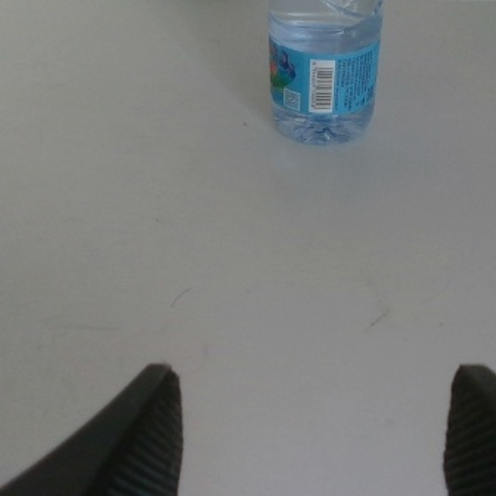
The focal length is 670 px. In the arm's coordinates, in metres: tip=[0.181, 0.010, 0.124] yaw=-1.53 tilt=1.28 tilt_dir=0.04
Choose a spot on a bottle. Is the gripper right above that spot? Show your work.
Bottle: pixel (324, 18)
Going straight down, the gripper lands: below the picture
Error right in the picture ≈ 0.015 m
Error up in the picture ≈ 0.284 m
Picture right, in the arm's axes = (cos(yaw), sin(yaw)) = (cos(-1.53), sin(-1.53)) = (0.041, -0.999)
Picture up, in the arm's axes = (-sin(yaw), cos(yaw)) = (0.999, 0.041)
Move = error right × picture right + error up × picture up = 0.015 × (0.041, -0.999) + 0.284 × (0.999, 0.041) = (0.284, -0.003) m
Target = tip + move = (0.181, 0.010) + (0.284, -0.003) = (0.465, 0.007) m
Distance to move = √(0.284² + (-0.003)²) = 0.284 m
Lined up (within 0.02 m)? 0.284 ≥ 0.02, so no
